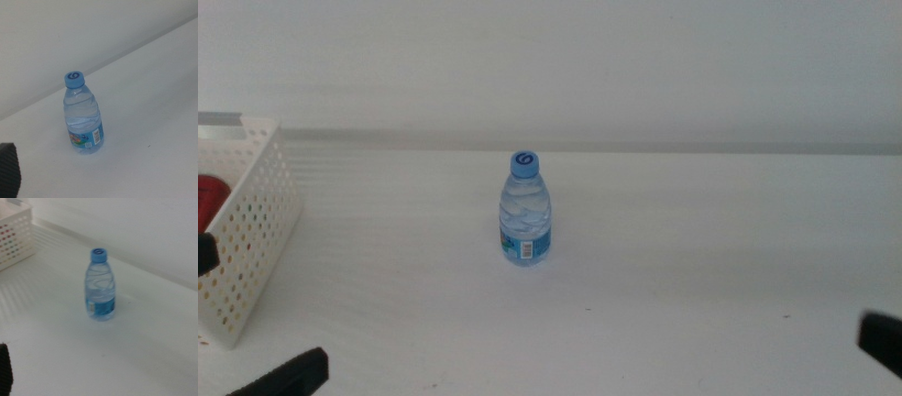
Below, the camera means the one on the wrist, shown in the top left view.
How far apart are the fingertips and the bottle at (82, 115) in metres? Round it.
0.35 metres
